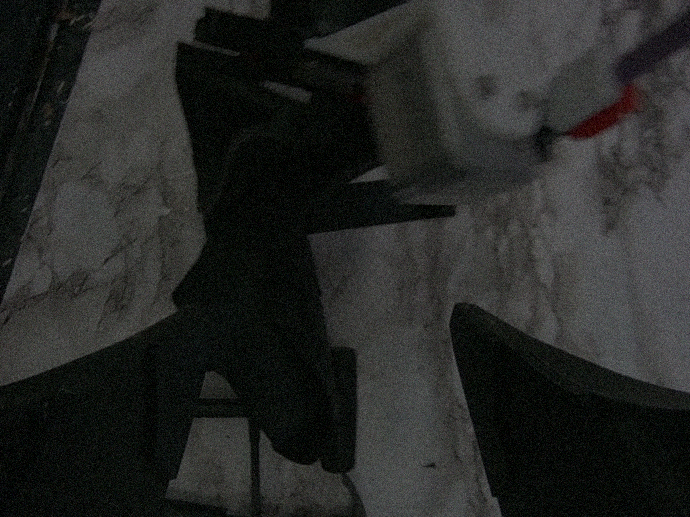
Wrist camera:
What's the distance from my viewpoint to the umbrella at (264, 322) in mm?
Approximately 204 millimeters.
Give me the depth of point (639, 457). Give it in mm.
I'd say 55 millimeters.
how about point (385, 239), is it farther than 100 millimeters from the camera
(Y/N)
Y
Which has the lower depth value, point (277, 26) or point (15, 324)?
It's point (277, 26).
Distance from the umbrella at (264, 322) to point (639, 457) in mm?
169 millimeters or so.
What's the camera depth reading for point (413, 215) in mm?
Depth: 288 millimeters.
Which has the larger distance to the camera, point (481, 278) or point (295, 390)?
point (481, 278)
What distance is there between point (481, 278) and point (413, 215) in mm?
That's roughly 65 millimeters.
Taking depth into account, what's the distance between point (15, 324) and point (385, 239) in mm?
Somewhere around 229 millimeters.
